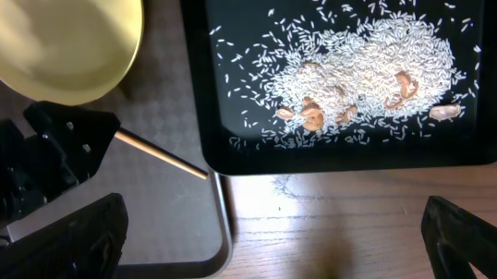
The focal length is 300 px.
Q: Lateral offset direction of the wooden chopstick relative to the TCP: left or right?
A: left
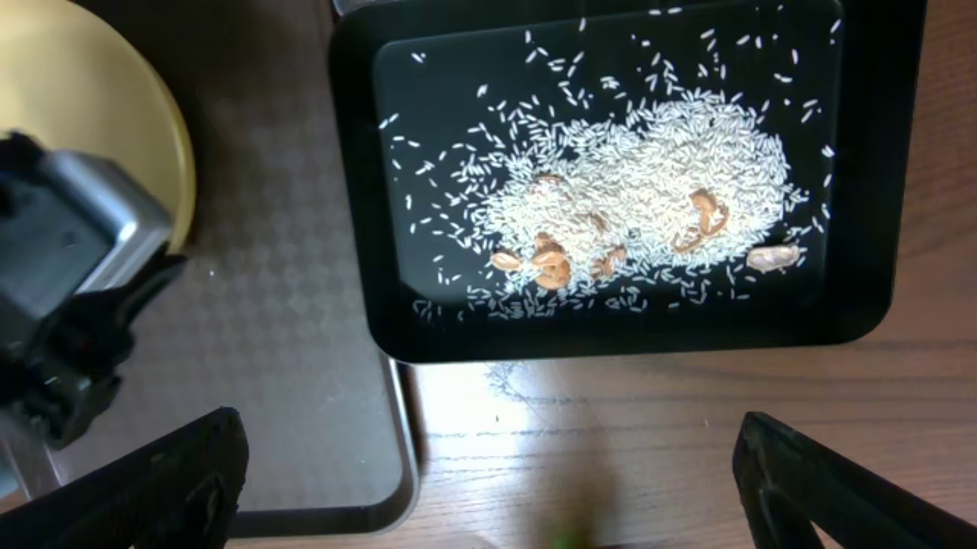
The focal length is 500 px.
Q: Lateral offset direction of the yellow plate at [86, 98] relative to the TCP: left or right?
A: left
